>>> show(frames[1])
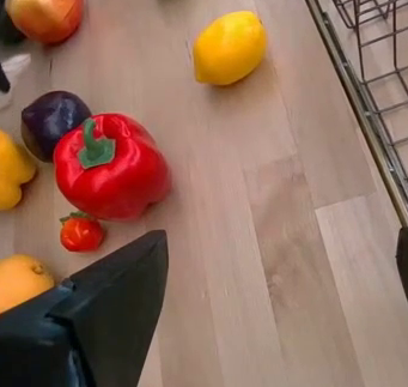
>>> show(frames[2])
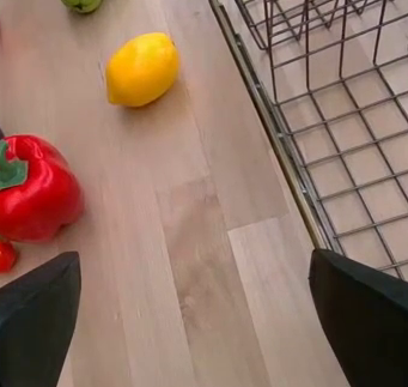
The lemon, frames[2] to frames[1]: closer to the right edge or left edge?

right edge

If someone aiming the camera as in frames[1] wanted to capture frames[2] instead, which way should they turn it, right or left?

right

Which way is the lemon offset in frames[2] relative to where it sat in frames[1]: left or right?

left

